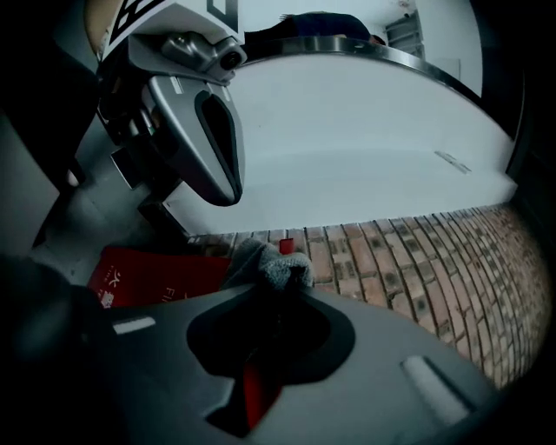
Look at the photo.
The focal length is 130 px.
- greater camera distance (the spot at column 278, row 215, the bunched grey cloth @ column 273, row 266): the spot at column 278, row 215
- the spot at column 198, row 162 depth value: 6.9 cm
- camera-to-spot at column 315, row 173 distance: 33.1 cm
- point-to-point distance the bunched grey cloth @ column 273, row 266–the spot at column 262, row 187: 26.6 cm
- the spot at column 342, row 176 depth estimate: 32.5 cm
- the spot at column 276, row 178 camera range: 33.2 cm
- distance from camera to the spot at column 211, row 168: 7.8 cm
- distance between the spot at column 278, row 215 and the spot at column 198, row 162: 33.1 cm
